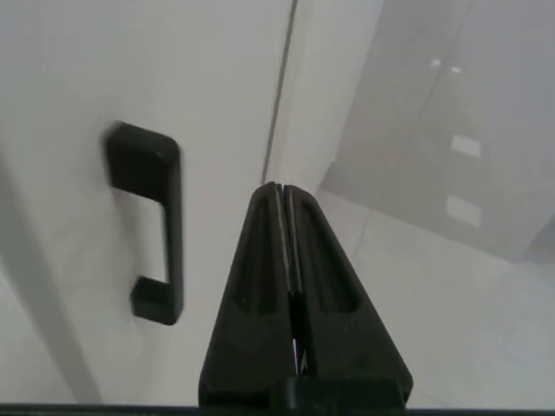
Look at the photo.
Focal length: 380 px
depth from camera for the point at [463, 102]
It's about 85.5 centimetres away.
How far is the point at [438, 365] to the point at [453, 251]?
The distance is about 39.7 centimetres.
Roughly how far is the point at [385, 124] from the point at [463, 102] in the actual scene?
Roughly 17.2 centimetres.
Is it the case that the point at [508, 30] lies farther from the camera than the point at [361, 177]? True or false?
false
Camera-to-point at [518, 120] range?
That's 83.7 centimetres.
How far away does the point at [438, 365] sit from the point where this was shot?
Maybe 85.4 centimetres.
Need the farther of the point at [453, 251] and the point at [385, 124] from the camera.
The point at [453, 251], by depth.
